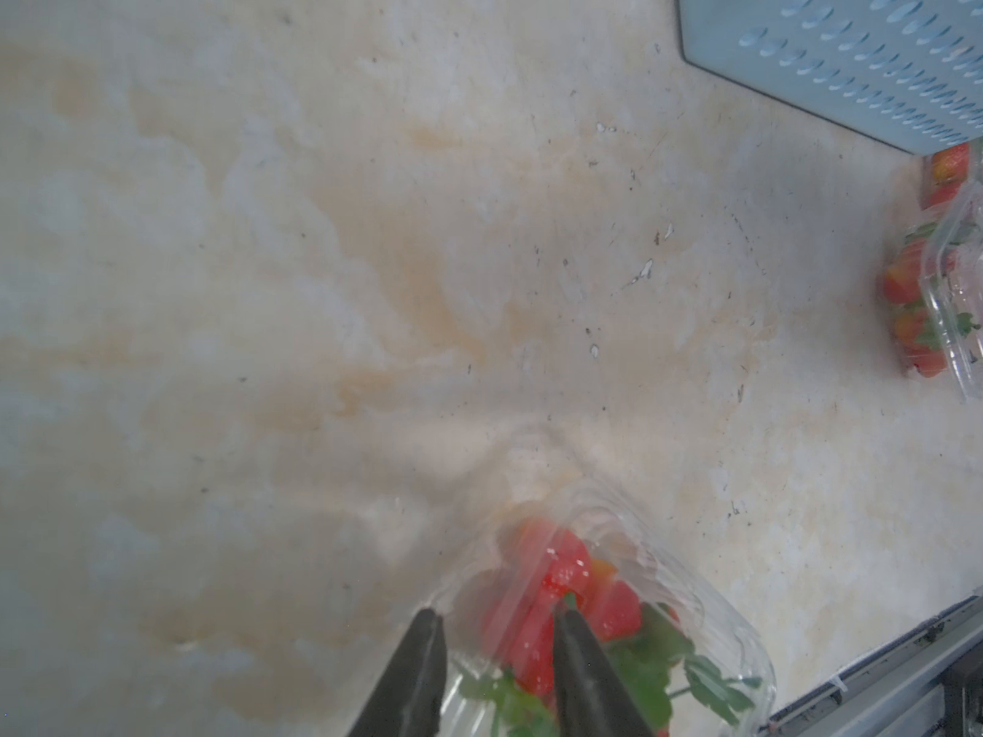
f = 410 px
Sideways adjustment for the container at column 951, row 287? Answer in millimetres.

283 millimetres to the right

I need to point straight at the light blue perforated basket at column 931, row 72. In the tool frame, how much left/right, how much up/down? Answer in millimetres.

209 millimetres to the right / 122 millimetres up

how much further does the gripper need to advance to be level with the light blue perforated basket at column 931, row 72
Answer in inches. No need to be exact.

~7 inches

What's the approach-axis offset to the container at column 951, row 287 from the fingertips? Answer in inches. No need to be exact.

~7 inches

